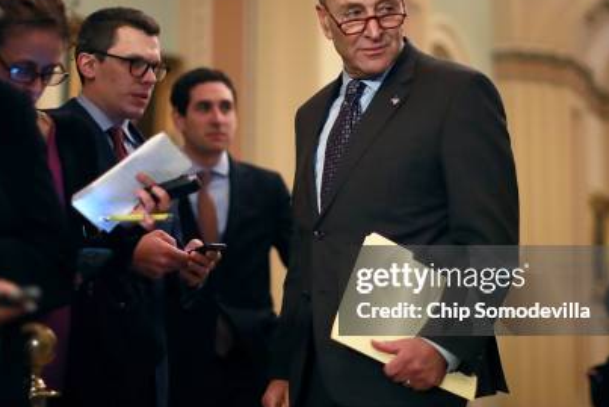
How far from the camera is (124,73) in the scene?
357 cm

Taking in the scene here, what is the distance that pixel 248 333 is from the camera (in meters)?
4.47

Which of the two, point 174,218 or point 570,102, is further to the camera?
point 570,102

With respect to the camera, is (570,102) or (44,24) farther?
(570,102)

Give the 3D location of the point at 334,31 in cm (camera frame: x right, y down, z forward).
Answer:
(8, -43, 312)

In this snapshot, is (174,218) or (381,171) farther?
(174,218)

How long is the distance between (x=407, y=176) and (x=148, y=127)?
4516mm

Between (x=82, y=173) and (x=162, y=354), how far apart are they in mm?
559

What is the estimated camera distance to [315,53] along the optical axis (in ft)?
24.8

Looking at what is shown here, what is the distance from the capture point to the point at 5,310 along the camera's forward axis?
1965mm

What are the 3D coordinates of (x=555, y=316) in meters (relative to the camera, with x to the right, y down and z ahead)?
(0.63, 0.28, 3.16)

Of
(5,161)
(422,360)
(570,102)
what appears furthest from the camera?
(570,102)

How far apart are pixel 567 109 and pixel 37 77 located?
10.3 m

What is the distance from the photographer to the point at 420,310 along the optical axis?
112 inches

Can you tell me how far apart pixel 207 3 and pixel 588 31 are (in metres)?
6.83

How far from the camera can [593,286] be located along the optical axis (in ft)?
11.7

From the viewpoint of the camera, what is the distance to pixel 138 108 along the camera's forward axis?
3.56m

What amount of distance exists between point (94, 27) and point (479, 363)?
1544 mm

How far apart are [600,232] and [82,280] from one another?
12.1 m

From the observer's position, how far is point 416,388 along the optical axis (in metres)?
2.82

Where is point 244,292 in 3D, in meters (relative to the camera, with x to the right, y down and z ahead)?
(-0.22, 0.33, 4.62)

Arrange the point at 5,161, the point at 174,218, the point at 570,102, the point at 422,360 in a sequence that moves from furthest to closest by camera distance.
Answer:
the point at 570,102 > the point at 174,218 > the point at 422,360 > the point at 5,161

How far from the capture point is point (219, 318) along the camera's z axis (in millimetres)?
4450
